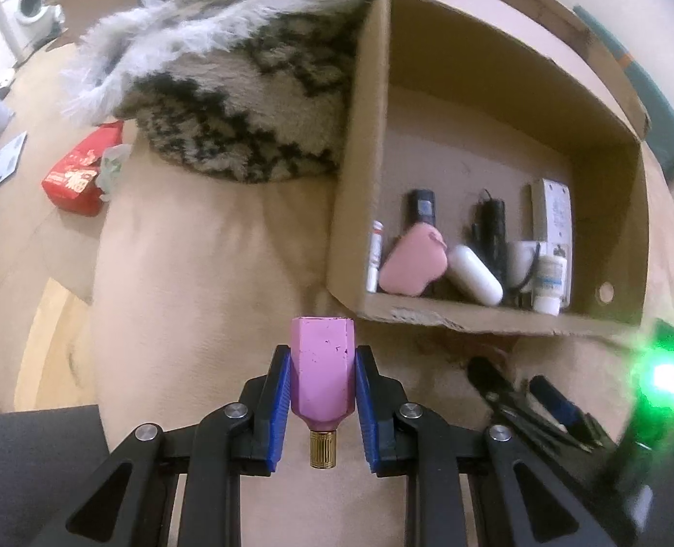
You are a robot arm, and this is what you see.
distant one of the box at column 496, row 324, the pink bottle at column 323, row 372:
box
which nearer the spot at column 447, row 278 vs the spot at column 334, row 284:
spot at column 334, row 284
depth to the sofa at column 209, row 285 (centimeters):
18.8
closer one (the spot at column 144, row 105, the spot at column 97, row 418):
spot at column 97, row 418
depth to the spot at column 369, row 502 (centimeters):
16.4
